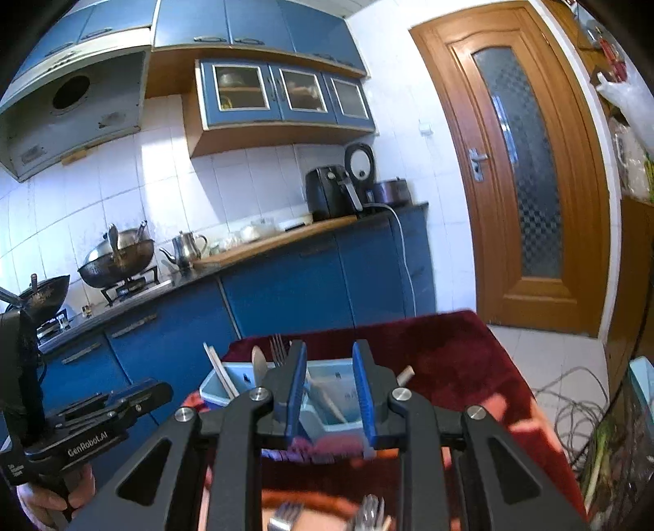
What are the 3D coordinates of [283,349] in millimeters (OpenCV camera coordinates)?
(-96, 144, 529)

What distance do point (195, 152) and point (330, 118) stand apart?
71.2cm

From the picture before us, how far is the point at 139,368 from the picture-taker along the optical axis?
1.690 ft

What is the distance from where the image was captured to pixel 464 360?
1.118 feet

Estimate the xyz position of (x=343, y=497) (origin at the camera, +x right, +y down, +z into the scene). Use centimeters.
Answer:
(1.7, 21.9, 18.7)

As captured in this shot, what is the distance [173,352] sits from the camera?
0.58 meters

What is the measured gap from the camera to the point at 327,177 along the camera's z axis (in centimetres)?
114.7

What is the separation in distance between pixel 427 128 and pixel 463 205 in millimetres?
493

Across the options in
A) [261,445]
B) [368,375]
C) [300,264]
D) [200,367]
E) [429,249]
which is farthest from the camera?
[429,249]

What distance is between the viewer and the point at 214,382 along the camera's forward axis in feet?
0.90

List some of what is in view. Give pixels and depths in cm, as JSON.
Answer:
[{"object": "holder", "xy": [327, 392], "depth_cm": 26.8}]

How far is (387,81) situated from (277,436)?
5.810 feet

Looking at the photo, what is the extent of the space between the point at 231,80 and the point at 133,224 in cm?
77.5

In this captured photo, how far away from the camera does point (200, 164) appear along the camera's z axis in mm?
1024

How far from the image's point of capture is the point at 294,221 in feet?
3.65

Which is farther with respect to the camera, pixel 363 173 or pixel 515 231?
pixel 363 173

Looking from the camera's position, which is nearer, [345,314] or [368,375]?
[368,375]

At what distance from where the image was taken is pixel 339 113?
1.18 metres
